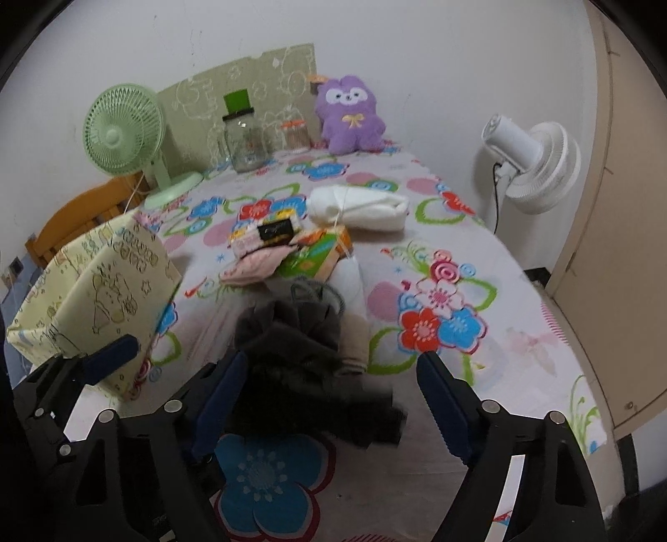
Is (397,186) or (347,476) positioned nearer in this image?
(347,476)

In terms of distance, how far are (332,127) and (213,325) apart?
455 mm

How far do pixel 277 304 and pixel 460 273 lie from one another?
0.16m

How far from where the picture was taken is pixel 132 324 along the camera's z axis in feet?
0.56

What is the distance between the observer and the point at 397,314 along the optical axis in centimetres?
18.6

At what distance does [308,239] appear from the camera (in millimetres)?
231

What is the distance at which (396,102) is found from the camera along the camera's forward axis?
0.52 m

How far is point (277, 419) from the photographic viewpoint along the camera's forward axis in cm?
12.1

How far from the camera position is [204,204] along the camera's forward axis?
40.7 cm

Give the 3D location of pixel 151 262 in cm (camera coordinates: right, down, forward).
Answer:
(-17.5, -2.2, 20.6)

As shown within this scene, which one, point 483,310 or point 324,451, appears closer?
point 324,451

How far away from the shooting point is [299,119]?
54.6 cm

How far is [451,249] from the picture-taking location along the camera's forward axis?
0.23 m

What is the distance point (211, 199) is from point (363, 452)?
462mm

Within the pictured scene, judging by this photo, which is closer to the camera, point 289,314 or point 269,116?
point 289,314

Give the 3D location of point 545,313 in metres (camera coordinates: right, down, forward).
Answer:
(0.179, 0.023, 0.159)

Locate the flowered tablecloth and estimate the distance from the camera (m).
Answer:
[438,259], 0.222 m

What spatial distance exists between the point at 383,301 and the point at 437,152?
0.63m
